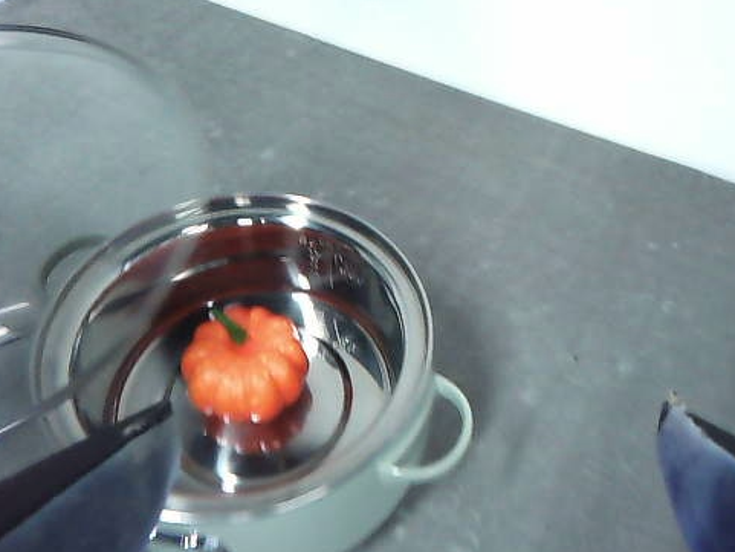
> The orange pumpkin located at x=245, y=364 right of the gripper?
no
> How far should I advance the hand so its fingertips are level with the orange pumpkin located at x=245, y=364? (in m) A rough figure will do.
0.28 meters
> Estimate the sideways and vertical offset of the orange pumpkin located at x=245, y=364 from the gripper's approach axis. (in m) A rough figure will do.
0.11 meters left, then 0.14 meters down
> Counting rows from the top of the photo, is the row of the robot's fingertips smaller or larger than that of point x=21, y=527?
smaller
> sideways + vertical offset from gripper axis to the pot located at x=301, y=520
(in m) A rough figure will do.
0.06 meters left, then 0.18 meters down
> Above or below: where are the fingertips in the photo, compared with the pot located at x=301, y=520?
above
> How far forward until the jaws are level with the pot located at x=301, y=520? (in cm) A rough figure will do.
19 centimeters
